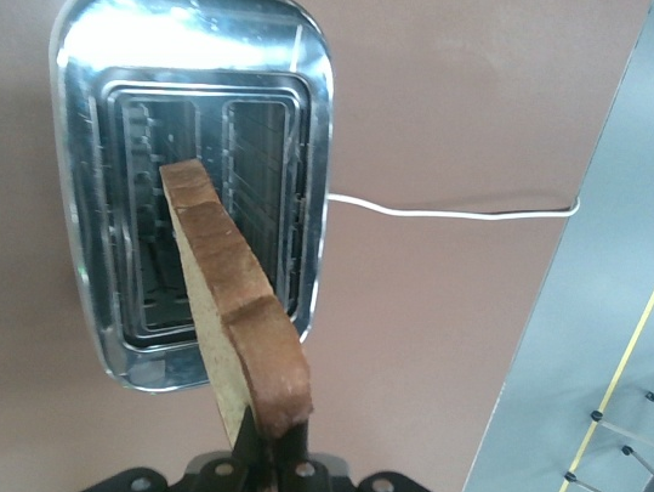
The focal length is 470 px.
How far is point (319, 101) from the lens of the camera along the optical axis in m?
0.284

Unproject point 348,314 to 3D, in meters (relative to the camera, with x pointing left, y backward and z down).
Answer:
(-0.028, -0.602, 0.087)

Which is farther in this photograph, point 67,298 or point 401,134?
point 401,134

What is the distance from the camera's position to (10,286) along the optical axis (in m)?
0.413

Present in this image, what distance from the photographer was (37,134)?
381 millimetres

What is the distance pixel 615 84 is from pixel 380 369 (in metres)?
0.504

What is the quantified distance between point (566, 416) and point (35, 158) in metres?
2.914

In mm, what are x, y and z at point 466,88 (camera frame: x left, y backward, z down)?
(-160, -551, -181)

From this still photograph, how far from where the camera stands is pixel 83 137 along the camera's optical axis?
23.8 cm

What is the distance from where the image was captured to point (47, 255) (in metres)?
0.418

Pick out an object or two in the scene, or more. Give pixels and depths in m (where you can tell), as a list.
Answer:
- bread (233, 297): 0.144 m
- toaster (192, 105)

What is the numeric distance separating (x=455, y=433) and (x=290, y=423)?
30.04 inches

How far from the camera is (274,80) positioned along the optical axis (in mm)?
267

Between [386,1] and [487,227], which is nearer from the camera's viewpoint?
[386,1]

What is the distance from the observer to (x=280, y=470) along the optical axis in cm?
11.7

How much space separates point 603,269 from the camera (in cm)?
222.7

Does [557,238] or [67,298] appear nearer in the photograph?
[67,298]

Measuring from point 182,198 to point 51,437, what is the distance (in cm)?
44.3
